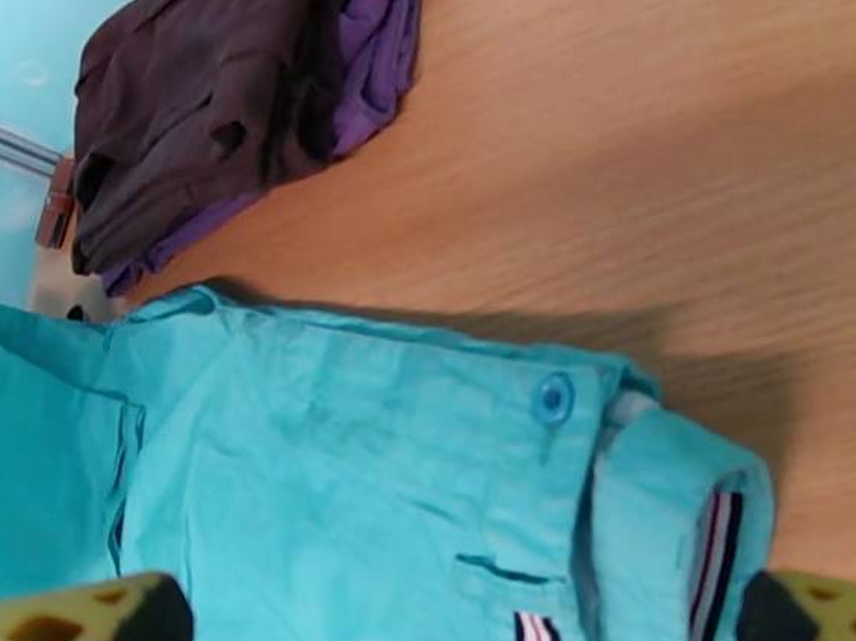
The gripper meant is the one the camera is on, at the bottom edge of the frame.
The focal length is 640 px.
Prompt: How far ahead along the tool axis is the purple cloth near 378,21 from the TCP? Measure in metres. Use a full sentence.
Response: Counting only the direction the gripper points, the purple cloth near 378,21 is ahead of the jaw tips by 0.298 meters.

Prompt: Which way, and how far, should the hand shift sideways to be centered on the purple cloth near 378,21? Measure in metres. Use a full sentence.
Response: With respect to the gripper tips, the lateral displacement of the purple cloth near 378,21 is 0.051 meters left.

Prompt: How much left-right adjustment before the fingers are lined up with the brown garment near 239,27? Measure in metres. Use a full sentence.
Response: Lining my fingers up with the brown garment near 239,27 takes a sideways move of 0.113 meters left.

Prompt: How far to go forward till I'm level with the brown garment near 239,27? Measure in metres. Use a full sentence.
Response: For the fingertips to be even with the brown garment near 239,27, the arm must advance 0.247 meters.

Prompt: On the wrist camera, does the arm need to shift up or down to be pointed dead at the brown garment near 239,27? Use a full sentence.
Response: Pointing the TCP at the brown garment near 239,27 means moving it in the image up.

